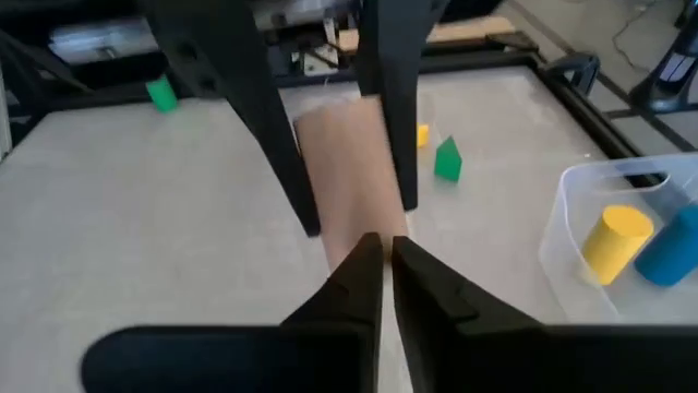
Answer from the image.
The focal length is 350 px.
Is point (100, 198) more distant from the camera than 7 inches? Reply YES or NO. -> YES
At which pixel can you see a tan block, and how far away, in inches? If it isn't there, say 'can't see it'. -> (347, 180), 4.3 inches
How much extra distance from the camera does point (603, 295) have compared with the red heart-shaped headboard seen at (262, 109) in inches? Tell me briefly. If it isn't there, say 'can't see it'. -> can't see it
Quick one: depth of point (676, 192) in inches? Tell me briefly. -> The scene depth at point (676, 192) is 11.3 inches.
